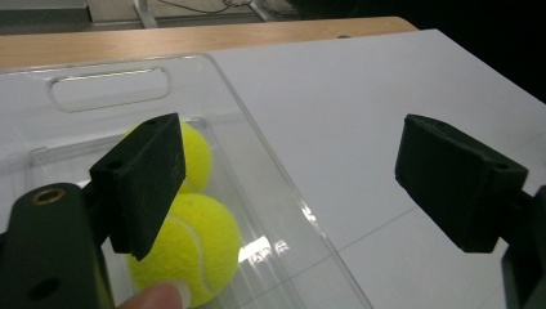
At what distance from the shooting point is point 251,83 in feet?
1.158

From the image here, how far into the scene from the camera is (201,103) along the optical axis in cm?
29.1

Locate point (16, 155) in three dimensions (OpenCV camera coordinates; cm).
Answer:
(-19.9, 0.0, 21.5)

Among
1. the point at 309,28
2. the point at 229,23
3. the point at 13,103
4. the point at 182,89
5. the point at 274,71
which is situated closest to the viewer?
the point at 13,103

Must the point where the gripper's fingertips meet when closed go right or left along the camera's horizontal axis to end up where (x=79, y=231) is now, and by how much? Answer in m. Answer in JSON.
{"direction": "left", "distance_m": 0.044}

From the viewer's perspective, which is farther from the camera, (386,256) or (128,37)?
(128,37)

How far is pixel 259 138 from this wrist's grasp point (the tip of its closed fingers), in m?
0.088

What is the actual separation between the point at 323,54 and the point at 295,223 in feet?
1.090

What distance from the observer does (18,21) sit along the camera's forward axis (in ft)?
4.494

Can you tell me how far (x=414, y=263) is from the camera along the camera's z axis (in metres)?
0.241

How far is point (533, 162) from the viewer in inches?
15.17

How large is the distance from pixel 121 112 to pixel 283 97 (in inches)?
7.16

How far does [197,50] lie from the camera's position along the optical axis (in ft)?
1.358

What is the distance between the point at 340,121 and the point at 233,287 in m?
0.227

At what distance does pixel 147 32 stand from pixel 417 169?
0.440m

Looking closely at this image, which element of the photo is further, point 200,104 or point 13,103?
point 200,104

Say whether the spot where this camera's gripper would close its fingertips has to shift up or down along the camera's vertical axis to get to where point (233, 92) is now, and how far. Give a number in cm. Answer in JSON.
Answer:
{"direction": "up", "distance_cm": 4.4}

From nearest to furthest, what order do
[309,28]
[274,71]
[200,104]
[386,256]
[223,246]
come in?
[223,246]
[386,256]
[200,104]
[274,71]
[309,28]

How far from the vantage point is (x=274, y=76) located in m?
0.373

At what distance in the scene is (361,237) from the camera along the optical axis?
0.803 feet

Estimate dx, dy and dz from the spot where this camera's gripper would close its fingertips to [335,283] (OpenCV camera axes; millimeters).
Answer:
(30, 77, 49)

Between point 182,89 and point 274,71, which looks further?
point 274,71

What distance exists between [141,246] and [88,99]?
0.671 ft

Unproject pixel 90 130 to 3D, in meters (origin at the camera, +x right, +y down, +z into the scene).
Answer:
(-0.161, -0.021, 0.246)

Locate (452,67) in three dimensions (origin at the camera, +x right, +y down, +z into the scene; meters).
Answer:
(0.341, -0.165, 0.526)

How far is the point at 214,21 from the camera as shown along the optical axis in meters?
1.823

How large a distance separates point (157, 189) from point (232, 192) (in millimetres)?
161
